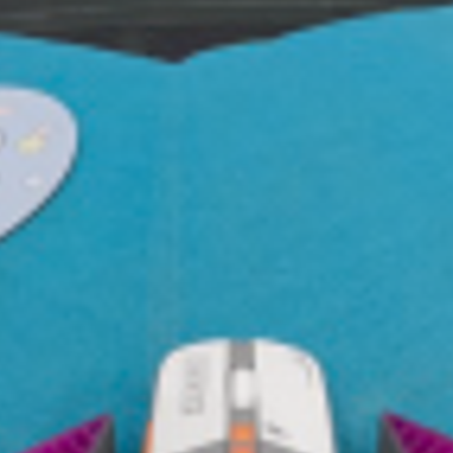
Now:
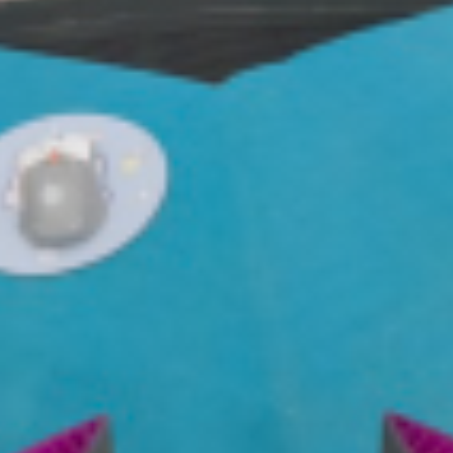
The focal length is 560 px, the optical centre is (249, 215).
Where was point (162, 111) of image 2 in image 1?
[91, 86]
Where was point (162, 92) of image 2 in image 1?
[103, 66]
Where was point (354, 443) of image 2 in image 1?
out of view
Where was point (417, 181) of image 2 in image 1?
[431, 182]
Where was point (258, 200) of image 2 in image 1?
[189, 196]
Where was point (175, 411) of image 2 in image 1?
out of view
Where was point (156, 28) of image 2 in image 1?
[136, 20]
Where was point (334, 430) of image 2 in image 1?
out of view
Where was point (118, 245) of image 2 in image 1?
out of view
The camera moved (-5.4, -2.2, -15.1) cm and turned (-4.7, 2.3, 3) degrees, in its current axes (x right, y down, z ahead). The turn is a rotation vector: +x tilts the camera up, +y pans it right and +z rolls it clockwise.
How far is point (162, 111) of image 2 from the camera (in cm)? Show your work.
In image 1: (91, 86)
Lens distortion: too large to triangulate
Estimated depth ~ 55.1 cm
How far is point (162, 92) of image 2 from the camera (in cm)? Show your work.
In image 1: (103, 66)
Lens distortion: too large to triangulate
Estimated depth ~ 57.6 cm
